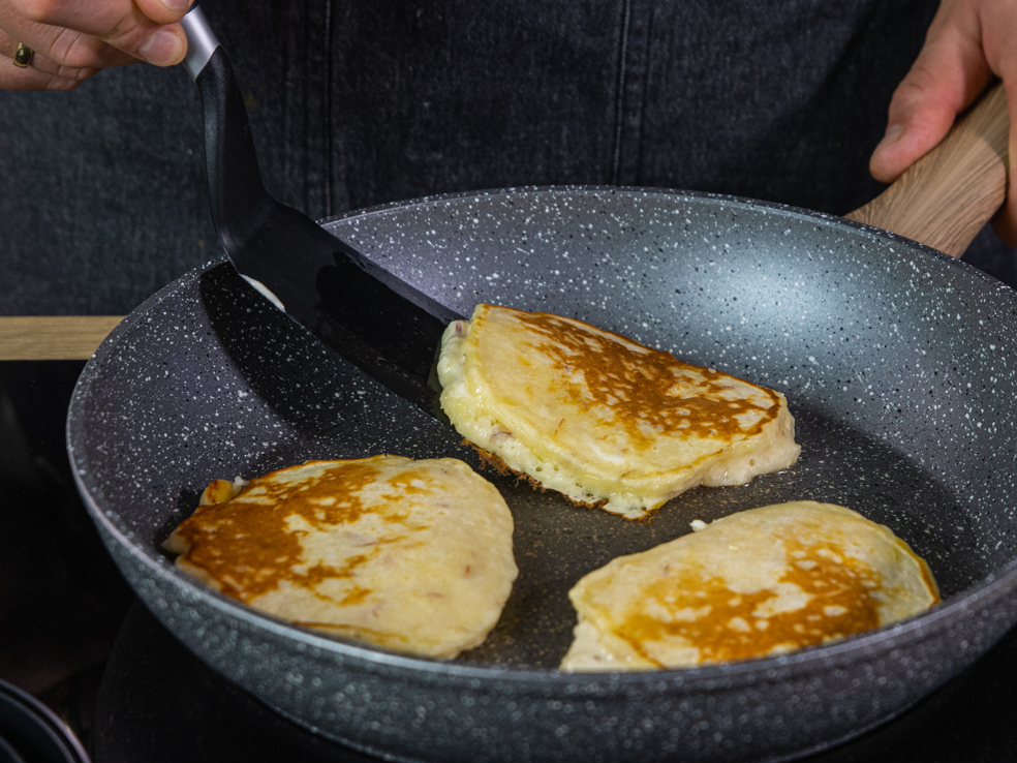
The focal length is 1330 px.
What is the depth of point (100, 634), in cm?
32.2
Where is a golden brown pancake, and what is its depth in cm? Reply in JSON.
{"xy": [745, 589], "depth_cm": 31.7}
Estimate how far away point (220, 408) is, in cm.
38.8
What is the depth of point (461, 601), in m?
0.32
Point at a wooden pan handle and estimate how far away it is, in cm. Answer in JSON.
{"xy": [950, 183], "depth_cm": 42.4}
